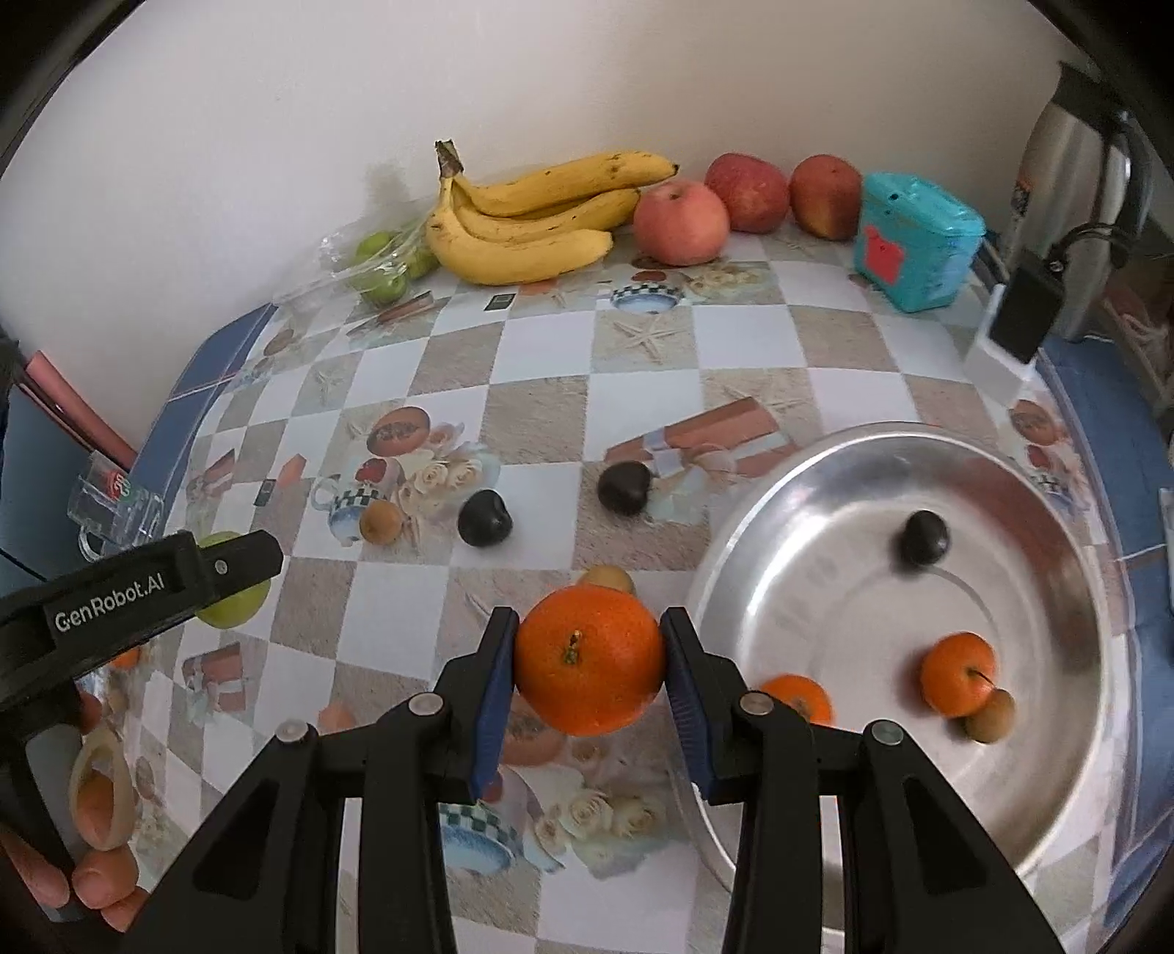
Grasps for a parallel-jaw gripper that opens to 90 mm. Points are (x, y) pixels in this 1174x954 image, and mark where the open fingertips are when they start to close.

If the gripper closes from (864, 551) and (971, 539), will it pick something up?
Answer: Yes

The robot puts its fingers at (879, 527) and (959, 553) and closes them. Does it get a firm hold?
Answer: Yes

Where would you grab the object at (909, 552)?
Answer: [[891, 506], [946, 582]]

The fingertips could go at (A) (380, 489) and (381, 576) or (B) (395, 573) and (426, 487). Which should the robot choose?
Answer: A

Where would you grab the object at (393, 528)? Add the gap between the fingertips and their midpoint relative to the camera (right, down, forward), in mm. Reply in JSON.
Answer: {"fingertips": [[364, 561], [410, 495]], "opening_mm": 47, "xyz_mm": [-116, 14, 245]}

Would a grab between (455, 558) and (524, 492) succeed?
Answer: Yes

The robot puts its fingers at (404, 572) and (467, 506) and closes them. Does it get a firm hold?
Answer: No

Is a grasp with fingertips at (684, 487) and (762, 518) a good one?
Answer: No

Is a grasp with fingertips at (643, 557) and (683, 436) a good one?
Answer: No

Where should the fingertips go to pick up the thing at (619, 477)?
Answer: [[580, 505], [674, 480]]

